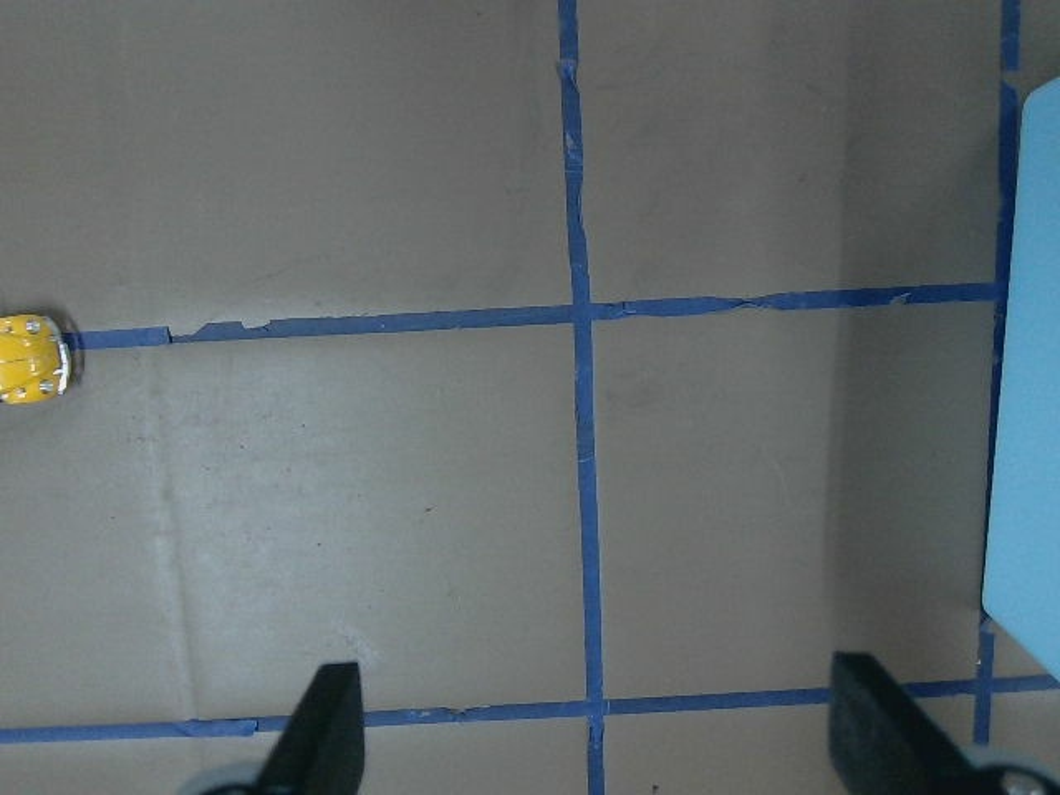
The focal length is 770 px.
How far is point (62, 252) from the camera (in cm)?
42.5
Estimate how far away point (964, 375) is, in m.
0.439
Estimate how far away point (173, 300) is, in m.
0.430
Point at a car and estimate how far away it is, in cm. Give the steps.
Pixel: (35, 355)
Opposite edges: (35, 315), (35, 401)
Size in the image = 401 - 315 = 86 px
True size: about 4.7 cm
Distance from the camera = focal length * true size / size in the image = 770 * 4.7 / 86 = 42.1 cm
